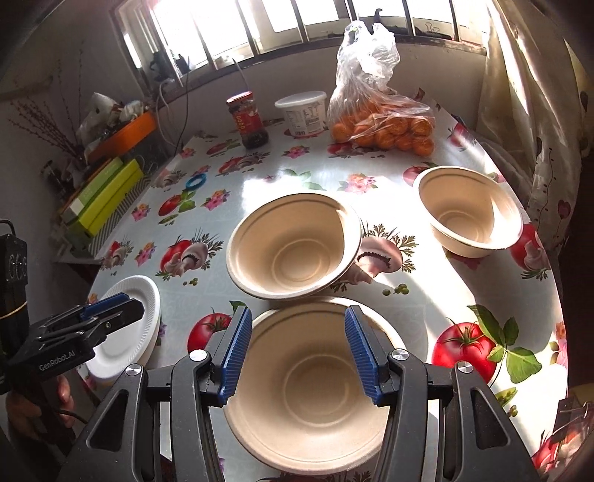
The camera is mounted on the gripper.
Going by the photo, to move the plates at (130, 333) to where the large bowl at (293, 252) is, would you go right or left?

Right.

width of the large bowl at (293, 252) less than 7 cm? Return a boolean.

False

Does the large bowl at (293, 252) need to move down or up in the image so that it reaches the plates at (130, 333)?

Down.

